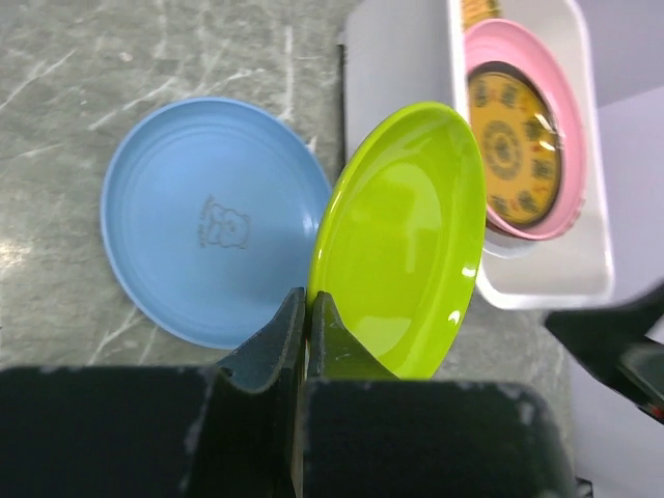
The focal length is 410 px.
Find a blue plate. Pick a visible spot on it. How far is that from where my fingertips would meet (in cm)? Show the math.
Where the fingertips would meet: pixel (314, 300), depth ≈ 14.9 cm
Blue plate: pixel (213, 218), depth ≈ 33.6 cm
Ahead = object depth − fingertip depth = 33.6 − 14.9 = 18.7 cm
Right of the fingertips ≈ -9.1 cm
Down from the fingertips ≈ -4.5 cm
Total distance = √(ahead² + right² + down²) = √(18.7² + (-9.1)² + (-4.5)²) = 21.3 cm
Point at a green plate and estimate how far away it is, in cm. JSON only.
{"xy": [399, 239], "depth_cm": 21.2}
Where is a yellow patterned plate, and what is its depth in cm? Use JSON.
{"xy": [514, 145], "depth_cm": 38.0}
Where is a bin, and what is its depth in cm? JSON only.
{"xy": [540, 296], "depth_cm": 32.4}
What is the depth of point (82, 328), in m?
0.270
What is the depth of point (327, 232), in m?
0.142
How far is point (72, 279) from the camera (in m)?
0.269
